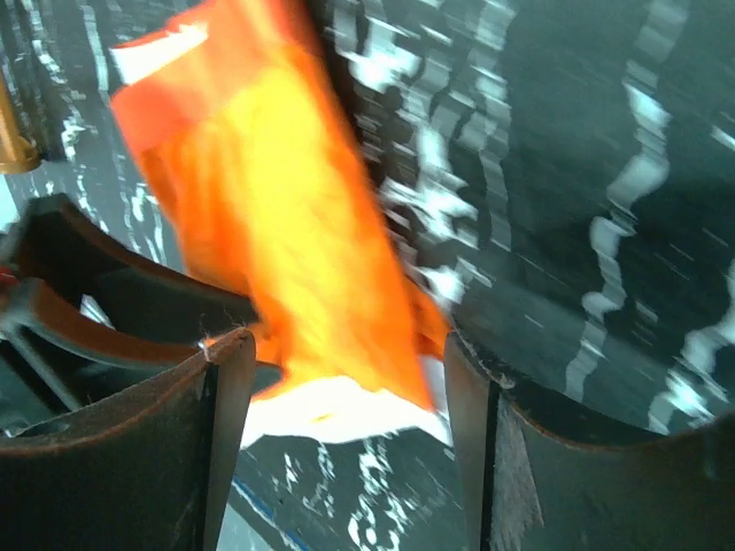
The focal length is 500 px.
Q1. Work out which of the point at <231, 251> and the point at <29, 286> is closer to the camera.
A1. point at <29, 286>

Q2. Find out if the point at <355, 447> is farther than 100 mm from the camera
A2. yes

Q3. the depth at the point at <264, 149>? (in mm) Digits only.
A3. 213

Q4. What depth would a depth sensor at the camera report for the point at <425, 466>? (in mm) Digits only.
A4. 248

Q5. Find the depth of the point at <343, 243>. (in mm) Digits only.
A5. 200

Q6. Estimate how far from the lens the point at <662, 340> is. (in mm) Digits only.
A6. 143

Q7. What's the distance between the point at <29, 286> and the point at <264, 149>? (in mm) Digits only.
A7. 103

